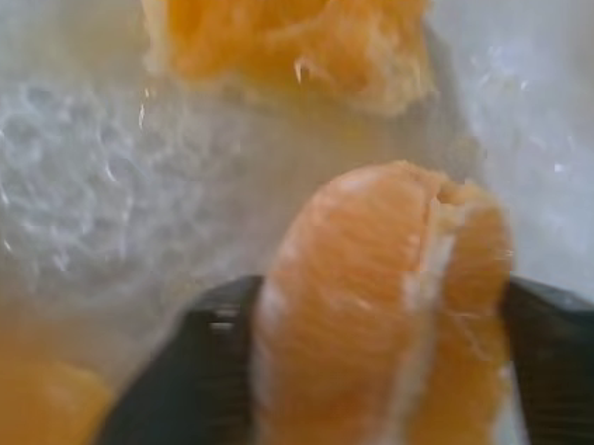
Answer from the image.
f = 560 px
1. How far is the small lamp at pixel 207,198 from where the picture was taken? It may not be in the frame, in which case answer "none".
none
